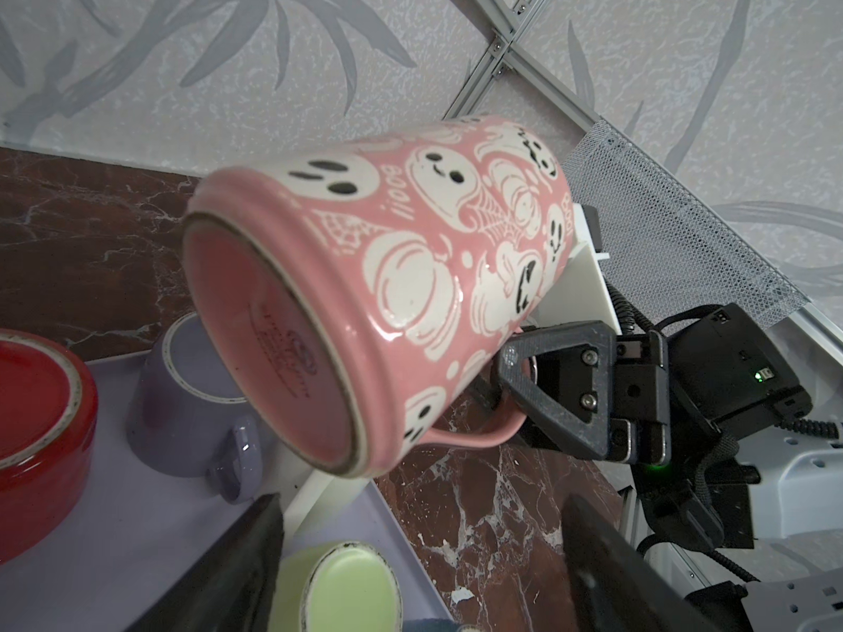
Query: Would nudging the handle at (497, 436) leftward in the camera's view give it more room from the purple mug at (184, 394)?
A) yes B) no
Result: B) no
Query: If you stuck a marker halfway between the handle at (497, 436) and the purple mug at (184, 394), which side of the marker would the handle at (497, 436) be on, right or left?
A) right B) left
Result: A) right
